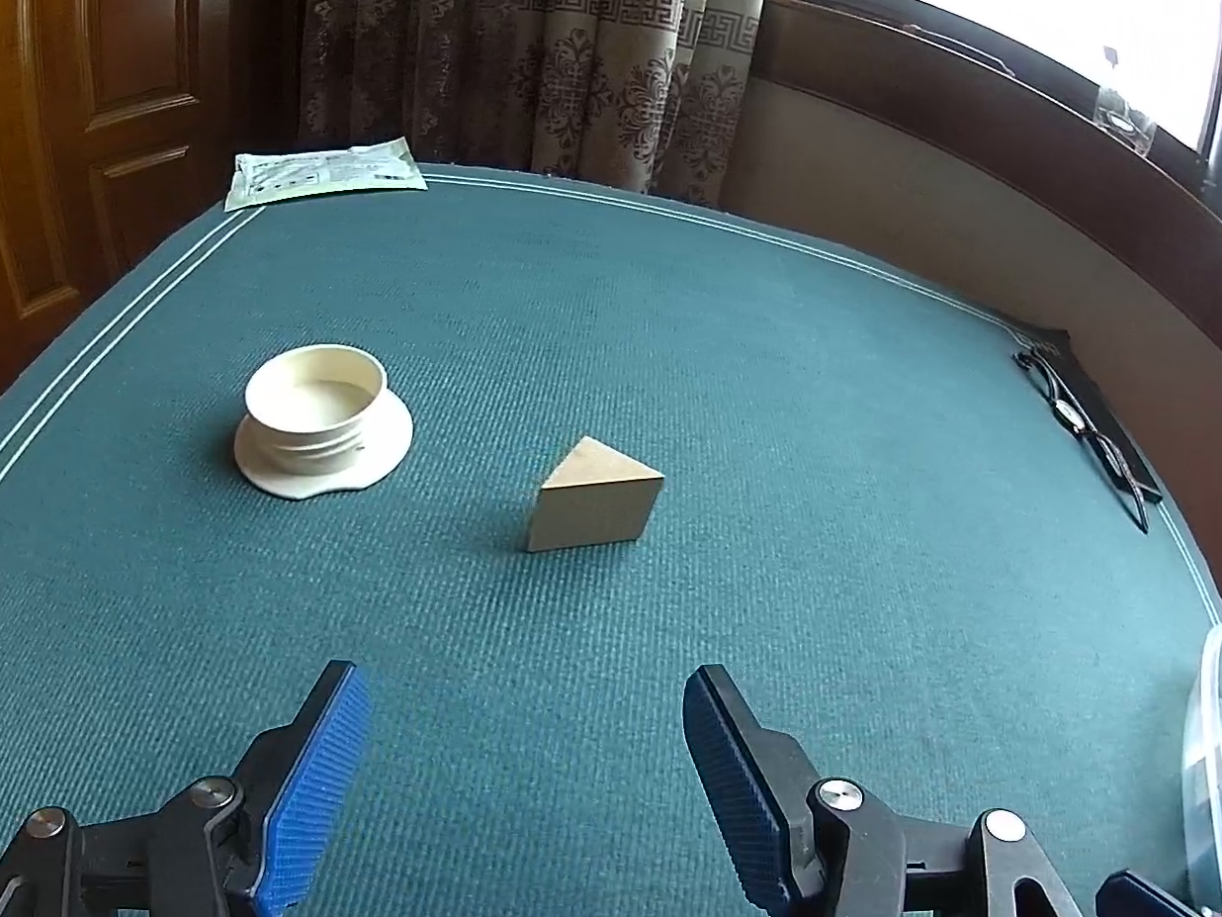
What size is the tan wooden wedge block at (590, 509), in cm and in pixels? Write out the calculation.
Real span ≈ 3.4 cm
Edges: (572, 548), (619, 452)
Apparent span = sqrt((619 - 572)^2 + (548 - 452)^2) = 107 px
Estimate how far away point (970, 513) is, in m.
0.226
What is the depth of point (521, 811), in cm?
13.4
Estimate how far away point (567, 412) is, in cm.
23.5
